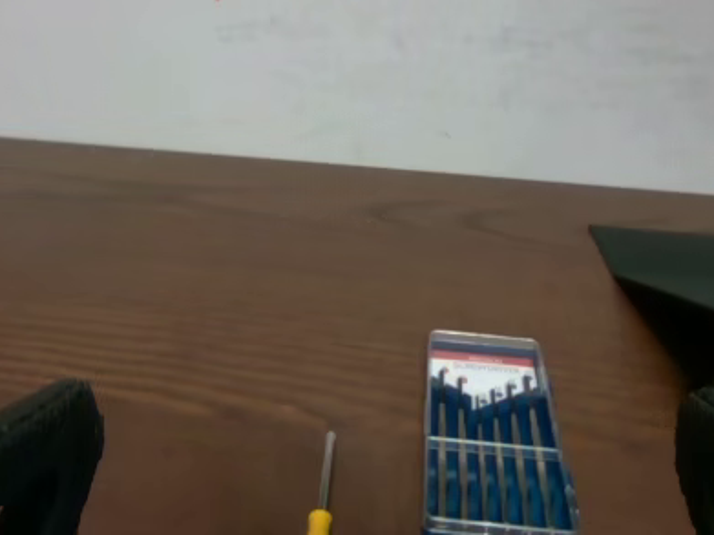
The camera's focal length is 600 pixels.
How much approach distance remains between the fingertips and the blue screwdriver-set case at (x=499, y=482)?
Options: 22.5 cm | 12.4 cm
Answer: 12.4 cm
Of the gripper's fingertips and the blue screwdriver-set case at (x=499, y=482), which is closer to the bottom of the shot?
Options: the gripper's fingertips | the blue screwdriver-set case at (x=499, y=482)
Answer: the blue screwdriver-set case at (x=499, y=482)
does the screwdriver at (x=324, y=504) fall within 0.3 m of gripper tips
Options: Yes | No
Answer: Yes
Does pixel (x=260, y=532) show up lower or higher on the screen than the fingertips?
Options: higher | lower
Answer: lower
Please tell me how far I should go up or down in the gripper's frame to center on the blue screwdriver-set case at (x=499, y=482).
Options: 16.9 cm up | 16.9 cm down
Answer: 16.9 cm down
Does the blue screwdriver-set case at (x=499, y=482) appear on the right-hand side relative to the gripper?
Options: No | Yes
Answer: Yes
